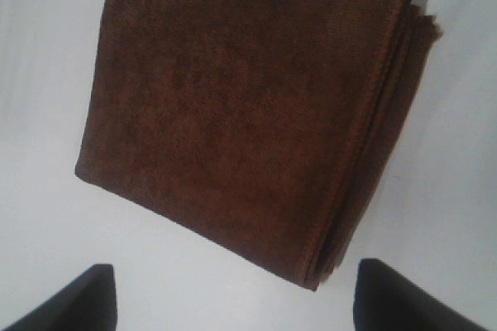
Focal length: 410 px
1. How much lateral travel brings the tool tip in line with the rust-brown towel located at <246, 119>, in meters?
0.010 m right.
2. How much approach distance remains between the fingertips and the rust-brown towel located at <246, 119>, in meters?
0.120 m.
